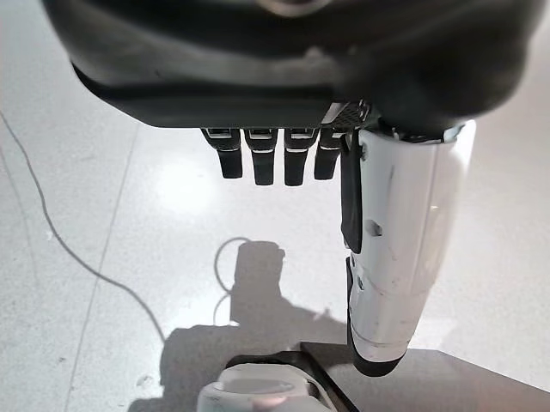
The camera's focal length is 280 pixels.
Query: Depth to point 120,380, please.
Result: 47.0 cm.
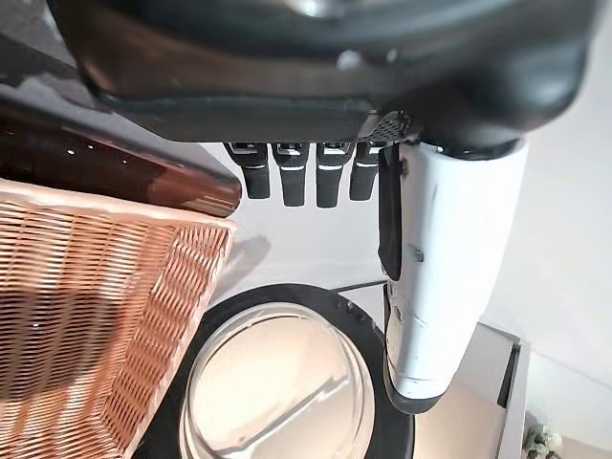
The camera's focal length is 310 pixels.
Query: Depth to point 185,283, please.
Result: 36.5 cm.
